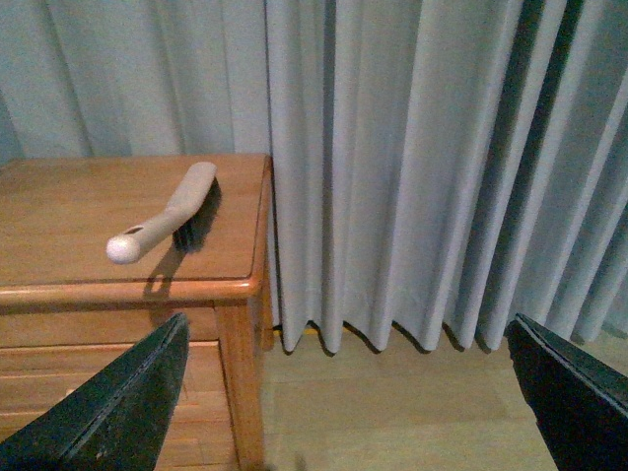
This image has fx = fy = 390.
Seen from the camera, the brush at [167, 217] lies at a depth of 364 mm.
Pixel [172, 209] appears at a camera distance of 387 mm.
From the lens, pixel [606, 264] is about 865 mm away.
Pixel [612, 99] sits 654 mm from the camera.
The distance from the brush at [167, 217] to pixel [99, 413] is 317 mm.
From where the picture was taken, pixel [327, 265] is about 856 mm away.
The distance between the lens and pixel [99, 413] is 66 mm.
